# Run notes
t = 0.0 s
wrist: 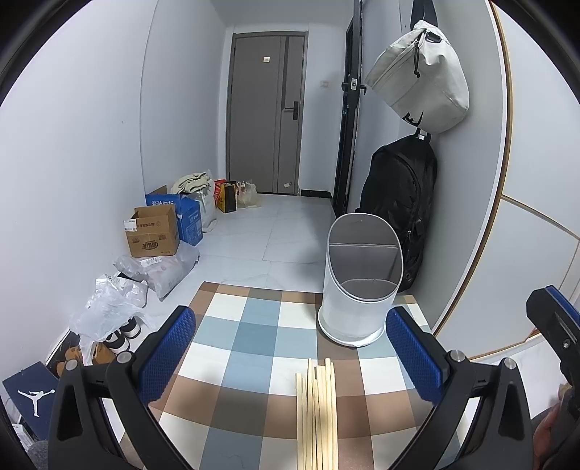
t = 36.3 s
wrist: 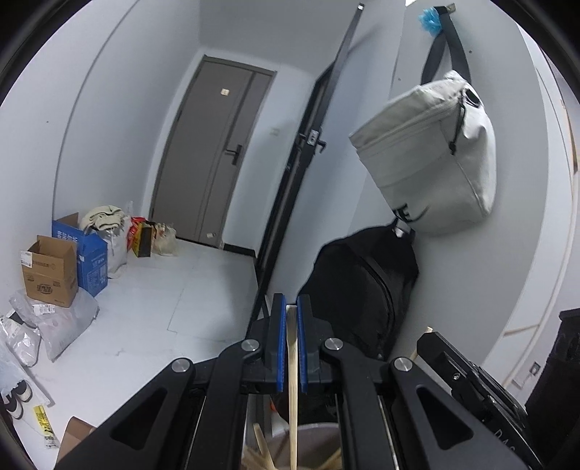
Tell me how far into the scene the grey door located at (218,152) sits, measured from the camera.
203.7 cm.

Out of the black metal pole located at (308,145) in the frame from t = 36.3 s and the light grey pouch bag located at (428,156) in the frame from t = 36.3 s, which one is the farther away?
The black metal pole.

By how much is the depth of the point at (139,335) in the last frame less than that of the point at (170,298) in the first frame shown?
15.3 cm.

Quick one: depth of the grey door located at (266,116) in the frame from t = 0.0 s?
216.1 cm.

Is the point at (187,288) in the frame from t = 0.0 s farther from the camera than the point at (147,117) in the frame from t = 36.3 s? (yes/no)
No.

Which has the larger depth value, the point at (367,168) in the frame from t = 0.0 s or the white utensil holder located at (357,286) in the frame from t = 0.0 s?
The point at (367,168) in the frame from t = 0.0 s.

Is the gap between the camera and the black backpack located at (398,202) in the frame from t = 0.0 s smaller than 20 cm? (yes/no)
No.

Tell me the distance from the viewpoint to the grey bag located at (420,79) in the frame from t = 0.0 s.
29.4 cm.

